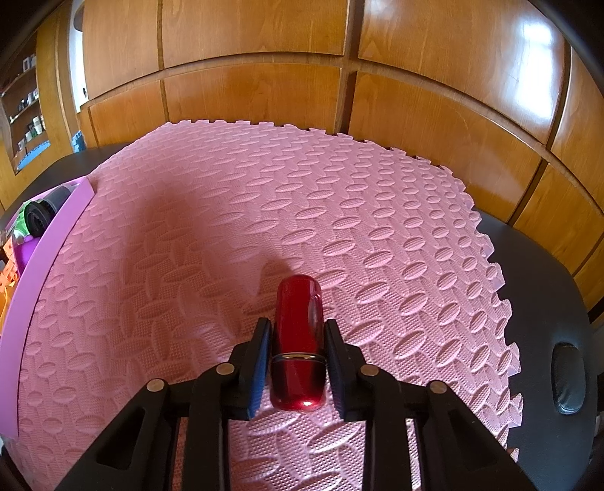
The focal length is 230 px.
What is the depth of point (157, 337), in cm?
11.9
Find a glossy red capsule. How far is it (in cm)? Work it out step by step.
Pixel: (298, 332)
Opposite edges: (271, 343), (324, 343)
Apparent span = 324 − 271 = 53 px
Real span ≈ 2.5 cm
Depth = focal length × real span / apparent span = 230 × 2.5 / 53 = 10.8 cm
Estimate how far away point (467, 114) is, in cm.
23.6
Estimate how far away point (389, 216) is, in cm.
20.7
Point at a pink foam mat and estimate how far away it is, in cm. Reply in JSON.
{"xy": [264, 212], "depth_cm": 19.6}
